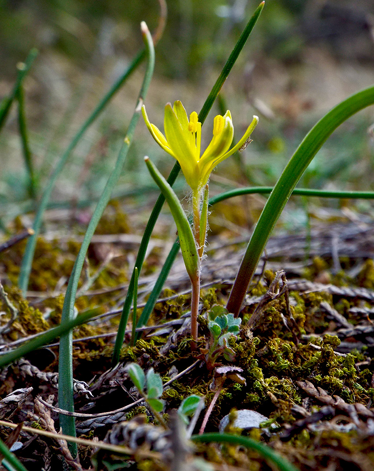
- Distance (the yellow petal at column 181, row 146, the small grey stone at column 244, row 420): 5 cm
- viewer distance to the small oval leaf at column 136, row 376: 9 cm
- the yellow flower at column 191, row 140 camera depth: 9 cm
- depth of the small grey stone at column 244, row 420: 9 cm
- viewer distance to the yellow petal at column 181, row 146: 9 cm
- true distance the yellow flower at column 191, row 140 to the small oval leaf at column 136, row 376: 4 cm
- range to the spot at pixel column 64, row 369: 10 cm
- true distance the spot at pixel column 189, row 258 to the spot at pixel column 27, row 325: 5 cm
